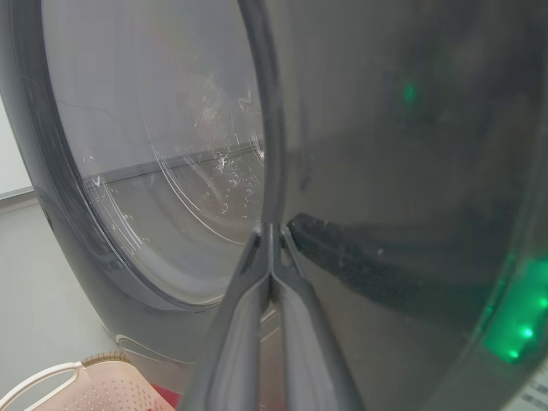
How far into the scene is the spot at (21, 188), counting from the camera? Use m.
The depth is 1.008 m.
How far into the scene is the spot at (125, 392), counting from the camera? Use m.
The depth is 0.370 m.
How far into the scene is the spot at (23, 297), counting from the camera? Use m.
The depth is 0.620 m.
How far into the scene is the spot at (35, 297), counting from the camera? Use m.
The depth is 0.624 m.
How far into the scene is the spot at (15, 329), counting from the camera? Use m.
The depth is 0.537 m.
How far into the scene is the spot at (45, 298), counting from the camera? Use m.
The depth is 0.623 m.
